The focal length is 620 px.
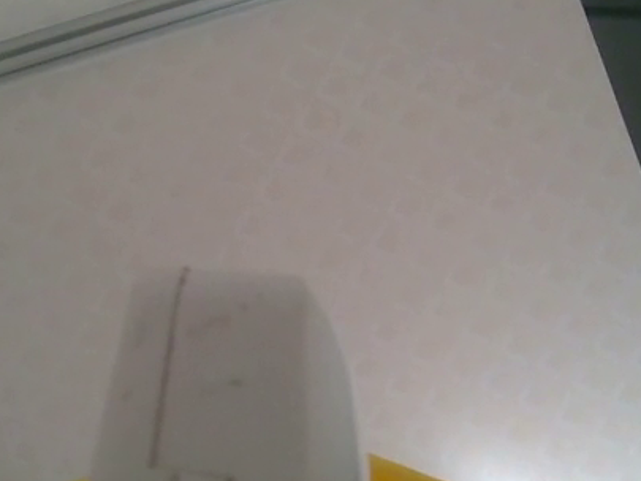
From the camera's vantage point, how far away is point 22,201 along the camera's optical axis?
0.711 metres

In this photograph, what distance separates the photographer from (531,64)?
82.2 centimetres

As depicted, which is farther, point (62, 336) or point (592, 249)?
point (592, 249)

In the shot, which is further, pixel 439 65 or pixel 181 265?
pixel 439 65

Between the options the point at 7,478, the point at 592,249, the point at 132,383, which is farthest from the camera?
the point at 592,249

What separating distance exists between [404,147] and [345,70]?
0.120 m

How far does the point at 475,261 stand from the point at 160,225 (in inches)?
15.05

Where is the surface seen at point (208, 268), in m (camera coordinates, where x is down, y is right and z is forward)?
(0.033, -0.134, 0.728)

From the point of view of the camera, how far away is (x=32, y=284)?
2.290 feet

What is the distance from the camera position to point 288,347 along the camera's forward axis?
6.6 centimetres

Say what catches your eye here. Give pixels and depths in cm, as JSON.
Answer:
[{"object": "remote", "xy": [227, 413], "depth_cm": 5.9}]

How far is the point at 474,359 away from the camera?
0.756 m

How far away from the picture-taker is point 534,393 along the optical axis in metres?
0.762

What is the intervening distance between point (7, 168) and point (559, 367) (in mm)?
708

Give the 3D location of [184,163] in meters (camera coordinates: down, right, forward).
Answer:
(-0.092, -0.165, 0.743)

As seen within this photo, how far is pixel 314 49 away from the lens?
0.783m

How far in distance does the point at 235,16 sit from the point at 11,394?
0.530 meters

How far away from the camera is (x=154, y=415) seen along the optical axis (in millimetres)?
58
